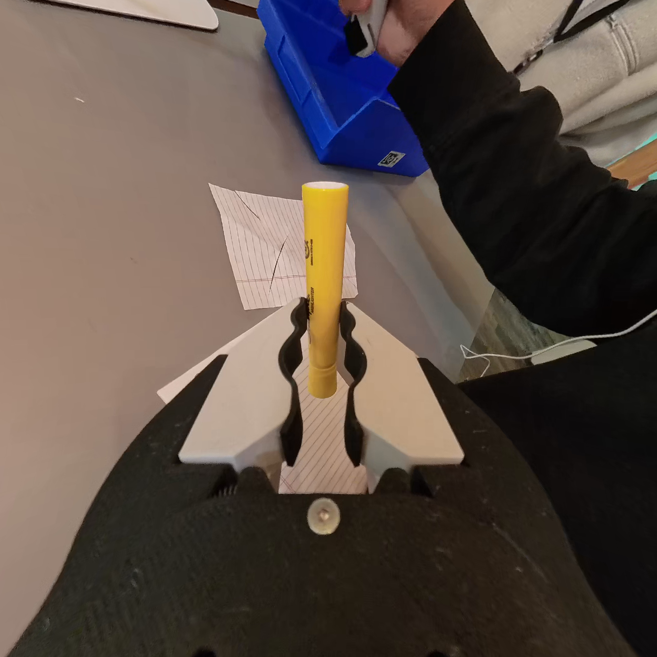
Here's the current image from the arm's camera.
The surface at (x=605, y=563) or the surface at (x=594, y=469): which one is nearer the camera?
[a] the surface at (x=594, y=469) [b] the surface at (x=605, y=563)
-> b
Which one is farther, camera-wise: the surface at (x=453, y=102) or the surface at (x=3, y=178)?
[a] the surface at (x=453, y=102) [b] the surface at (x=3, y=178)
-> a
Tell me the distance from the camera to the surface at (x=437, y=301).
[a] 436 mm [b] 3599 mm [c] 881 mm [d] 1781 mm
-> a
Where along the depth axis is the surface at (x=530, y=232), counting from the camera?
[a] 637 mm [b] 293 mm [c] 134 mm
-> b
What distance is the surface at (x=210, y=276) from the camera at?
[a] 116 mm [b] 232 mm
-> b
